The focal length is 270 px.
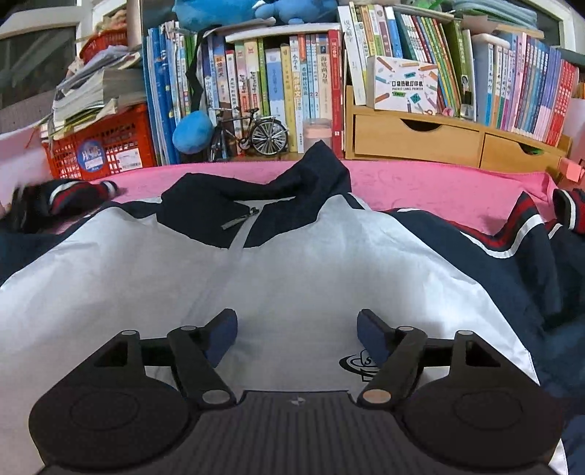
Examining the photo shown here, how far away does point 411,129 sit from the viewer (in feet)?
1.259

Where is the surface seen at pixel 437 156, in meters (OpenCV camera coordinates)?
(0.235, -0.164, 0.398)

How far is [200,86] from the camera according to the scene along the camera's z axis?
391mm

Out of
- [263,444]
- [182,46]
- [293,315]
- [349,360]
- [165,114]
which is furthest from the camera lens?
[165,114]

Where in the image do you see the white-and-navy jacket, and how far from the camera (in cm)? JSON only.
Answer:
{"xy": [278, 263], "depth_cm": 16.8}

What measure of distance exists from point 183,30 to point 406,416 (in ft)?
1.809

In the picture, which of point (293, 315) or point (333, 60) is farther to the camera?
point (333, 60)

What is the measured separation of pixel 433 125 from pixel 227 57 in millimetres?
366

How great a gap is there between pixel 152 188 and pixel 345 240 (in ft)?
1.104

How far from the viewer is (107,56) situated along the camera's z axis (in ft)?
0.977

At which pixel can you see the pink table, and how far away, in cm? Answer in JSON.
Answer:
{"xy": [439, 186], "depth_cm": 33.1}

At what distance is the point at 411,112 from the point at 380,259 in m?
0.350

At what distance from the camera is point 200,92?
39.7 centimetres

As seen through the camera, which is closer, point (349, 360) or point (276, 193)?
point (349, 360)

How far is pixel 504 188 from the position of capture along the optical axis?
0.334 m

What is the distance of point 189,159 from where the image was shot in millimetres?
450

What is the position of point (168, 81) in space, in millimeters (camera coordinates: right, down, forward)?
(-228, -302, 373)

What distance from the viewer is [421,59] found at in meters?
0.364

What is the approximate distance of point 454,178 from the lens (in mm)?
353
